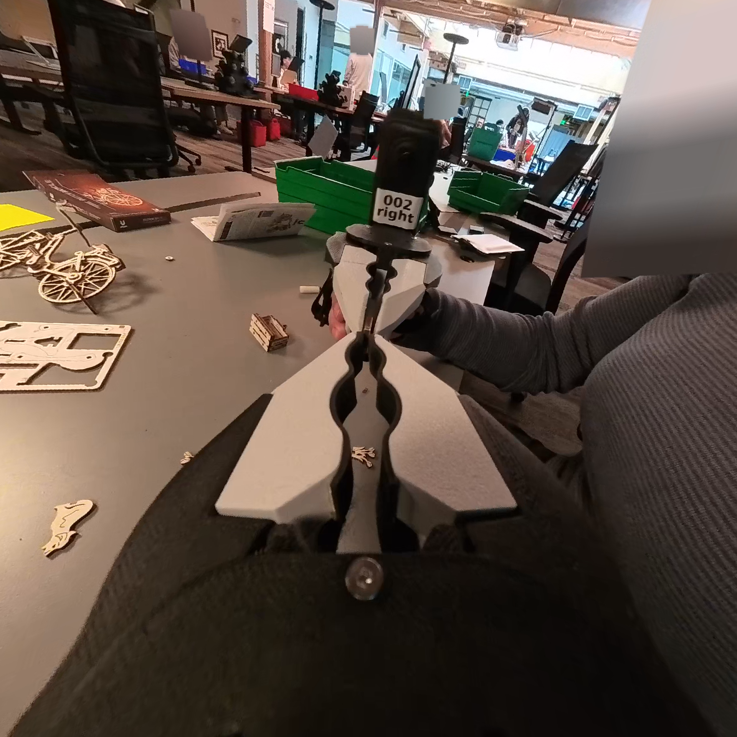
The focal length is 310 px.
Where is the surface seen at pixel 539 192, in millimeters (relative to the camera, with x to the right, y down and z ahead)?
(1099, -1131, 1991)

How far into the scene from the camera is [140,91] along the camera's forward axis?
1667mm

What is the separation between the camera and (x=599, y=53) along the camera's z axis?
438.6cm

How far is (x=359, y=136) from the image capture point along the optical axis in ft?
13.836

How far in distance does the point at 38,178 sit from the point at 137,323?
0.418 meters

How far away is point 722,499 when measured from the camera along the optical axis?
152mm

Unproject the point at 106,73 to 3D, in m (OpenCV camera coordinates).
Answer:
(-1.288, -1.449, 1.520)

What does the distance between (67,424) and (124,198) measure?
47.6 centimetres

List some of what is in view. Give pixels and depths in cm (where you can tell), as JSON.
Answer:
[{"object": "grey table", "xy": [167, 399], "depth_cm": 26.6}, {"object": "wooden bicycle", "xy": [60, 259]}]

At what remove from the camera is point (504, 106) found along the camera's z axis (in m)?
4.935

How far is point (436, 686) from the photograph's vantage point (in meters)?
0.040

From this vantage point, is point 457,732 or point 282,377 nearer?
point 457,732

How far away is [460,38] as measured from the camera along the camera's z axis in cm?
430.1

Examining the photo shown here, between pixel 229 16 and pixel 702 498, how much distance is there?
25.760ft

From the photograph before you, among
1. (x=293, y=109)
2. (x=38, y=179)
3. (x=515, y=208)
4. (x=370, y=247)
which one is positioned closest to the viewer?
(x=370, y=247)

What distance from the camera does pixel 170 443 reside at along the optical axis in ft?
0.777

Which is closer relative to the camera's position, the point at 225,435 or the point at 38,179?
the point at 225,435

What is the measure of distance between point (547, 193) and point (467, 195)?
1.222 metres
